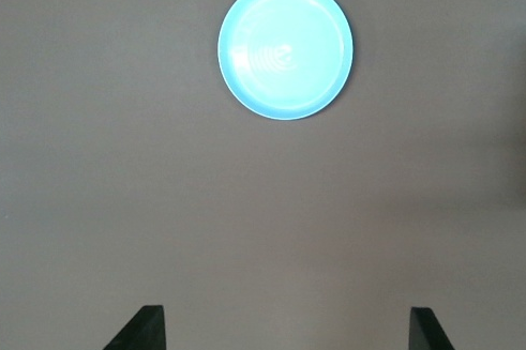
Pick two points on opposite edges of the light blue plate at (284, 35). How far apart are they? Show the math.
True size ≈ 18.3 cm
Edges: (219, 49), (351, 49)
Size in the image = 351 - 219 = 132 px
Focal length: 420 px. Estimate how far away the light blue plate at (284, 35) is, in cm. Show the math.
Distance = focal length · true size / size in the image = 420 · 18.3 / 132 = 58.2 cm
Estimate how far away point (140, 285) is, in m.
0.68
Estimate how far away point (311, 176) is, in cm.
61.4
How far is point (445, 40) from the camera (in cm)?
56.0
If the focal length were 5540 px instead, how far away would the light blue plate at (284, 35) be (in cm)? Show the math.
Distance = focal length · true size / size in the image = 5540 · 18.3 / 132 = 768.0 cm
